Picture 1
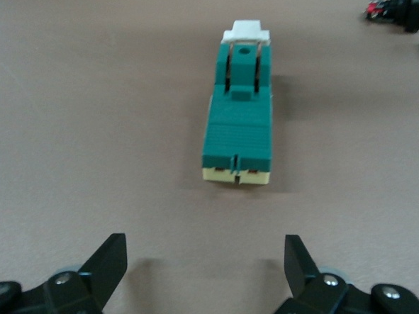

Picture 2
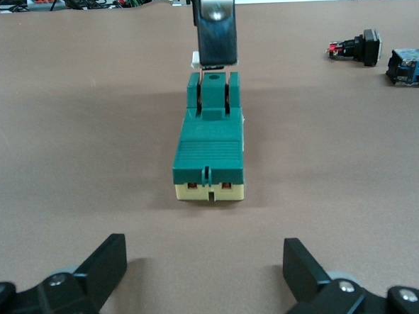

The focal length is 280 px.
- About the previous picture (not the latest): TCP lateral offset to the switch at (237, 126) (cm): right 2.0
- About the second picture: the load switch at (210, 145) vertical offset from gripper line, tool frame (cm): up 6.2
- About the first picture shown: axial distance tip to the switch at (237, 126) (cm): 2.5
